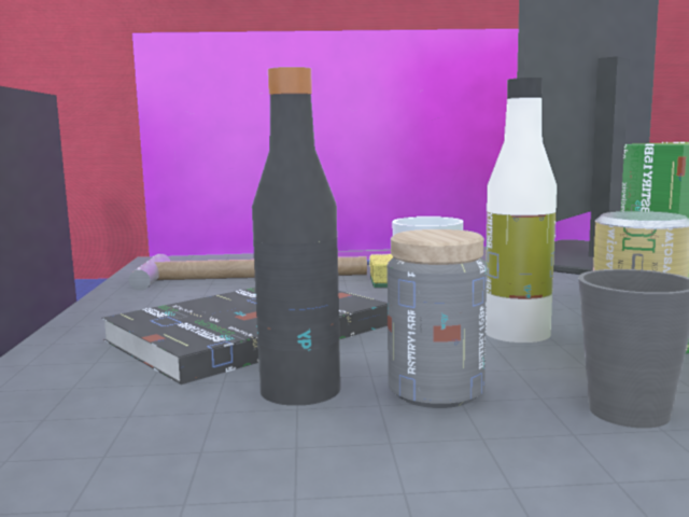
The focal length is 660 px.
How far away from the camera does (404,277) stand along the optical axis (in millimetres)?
440

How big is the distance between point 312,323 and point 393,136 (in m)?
0.773

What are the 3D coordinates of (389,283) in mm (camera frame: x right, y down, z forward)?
(31, 18, 458)

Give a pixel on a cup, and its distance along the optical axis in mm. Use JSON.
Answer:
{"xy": [633, 344], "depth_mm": 401}

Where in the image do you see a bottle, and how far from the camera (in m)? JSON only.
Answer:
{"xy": [521, 224], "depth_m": 0.569}

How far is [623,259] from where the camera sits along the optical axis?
47.4cm

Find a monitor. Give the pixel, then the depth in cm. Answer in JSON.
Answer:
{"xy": [589, 101], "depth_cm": 87.3}

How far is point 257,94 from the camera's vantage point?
1.143 metres

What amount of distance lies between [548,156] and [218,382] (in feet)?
1.609

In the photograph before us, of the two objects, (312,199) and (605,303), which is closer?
(605,303)

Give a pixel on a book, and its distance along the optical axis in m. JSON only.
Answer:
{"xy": [215, 332], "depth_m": 0.561}

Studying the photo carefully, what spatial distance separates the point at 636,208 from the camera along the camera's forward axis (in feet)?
1.806

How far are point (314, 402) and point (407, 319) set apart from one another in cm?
9.0

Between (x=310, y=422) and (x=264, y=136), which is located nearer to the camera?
(x=310, y=422)

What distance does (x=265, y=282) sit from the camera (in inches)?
17.80

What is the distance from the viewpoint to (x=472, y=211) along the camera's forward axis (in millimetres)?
1204

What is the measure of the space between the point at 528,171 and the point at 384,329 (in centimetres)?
20.0

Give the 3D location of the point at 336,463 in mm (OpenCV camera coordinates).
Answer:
(-5, 118, 379)

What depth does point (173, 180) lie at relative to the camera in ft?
3.810

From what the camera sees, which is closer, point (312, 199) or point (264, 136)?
point (312, 199)

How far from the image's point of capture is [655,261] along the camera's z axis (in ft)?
1.525
